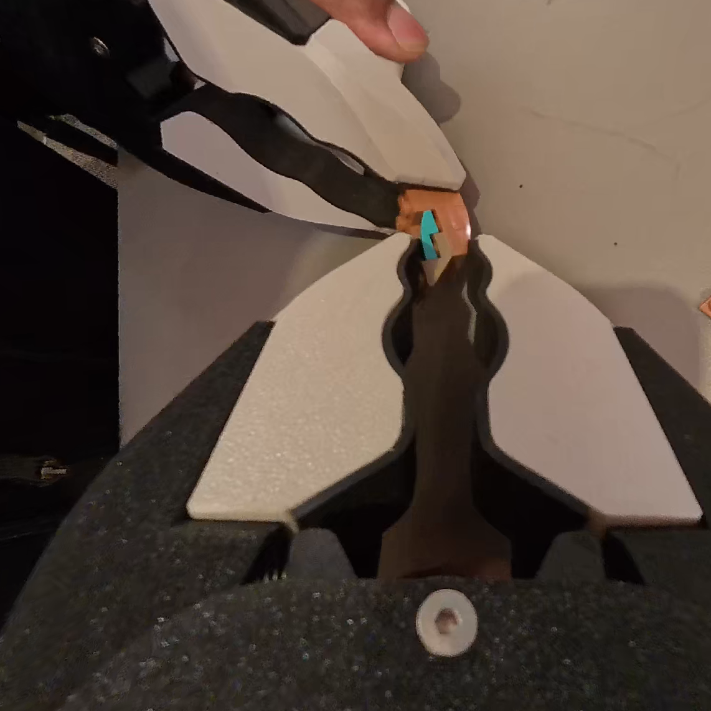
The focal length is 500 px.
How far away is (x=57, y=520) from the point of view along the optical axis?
0.21 metres

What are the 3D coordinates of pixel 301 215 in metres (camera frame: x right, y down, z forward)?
(-0.016, -0.048, 0.168)

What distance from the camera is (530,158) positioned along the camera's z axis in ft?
0.49

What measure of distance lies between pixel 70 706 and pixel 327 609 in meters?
0.02

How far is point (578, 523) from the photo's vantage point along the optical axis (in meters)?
0.06

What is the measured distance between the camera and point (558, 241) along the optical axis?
14.2 cm

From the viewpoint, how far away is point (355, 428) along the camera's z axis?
0.255ft

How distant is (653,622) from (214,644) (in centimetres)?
4.3

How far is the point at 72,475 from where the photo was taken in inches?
8.45

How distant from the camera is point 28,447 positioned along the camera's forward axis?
0.673 ft

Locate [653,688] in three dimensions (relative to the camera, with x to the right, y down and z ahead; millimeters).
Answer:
(28, 30, 47)

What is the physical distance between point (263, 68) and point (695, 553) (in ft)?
0.44

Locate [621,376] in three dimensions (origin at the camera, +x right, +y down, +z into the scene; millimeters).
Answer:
(45, 3, 79)

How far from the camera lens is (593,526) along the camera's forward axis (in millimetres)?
63

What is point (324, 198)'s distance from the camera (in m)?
0.15
